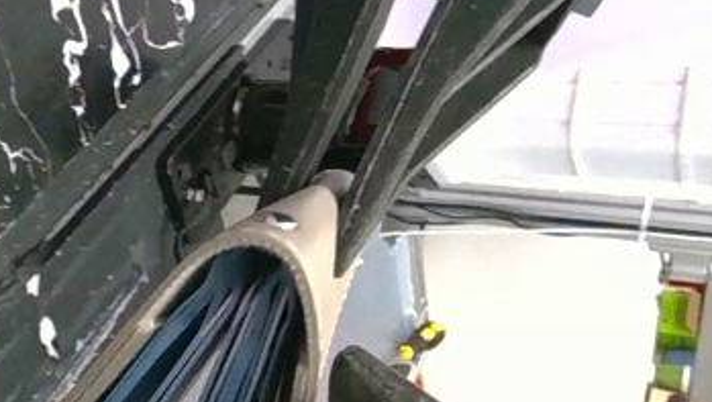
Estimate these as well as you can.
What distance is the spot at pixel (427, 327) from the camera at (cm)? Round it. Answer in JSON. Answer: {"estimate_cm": 110}
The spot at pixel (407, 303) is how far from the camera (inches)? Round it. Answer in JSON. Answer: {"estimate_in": 42}
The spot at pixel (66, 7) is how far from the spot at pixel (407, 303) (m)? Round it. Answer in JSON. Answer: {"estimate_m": 0.70}
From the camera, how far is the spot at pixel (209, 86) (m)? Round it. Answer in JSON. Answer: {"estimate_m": 0.58}
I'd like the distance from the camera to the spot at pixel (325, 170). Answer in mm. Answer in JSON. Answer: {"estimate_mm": 181}
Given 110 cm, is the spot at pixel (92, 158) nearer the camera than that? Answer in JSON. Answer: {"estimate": true}
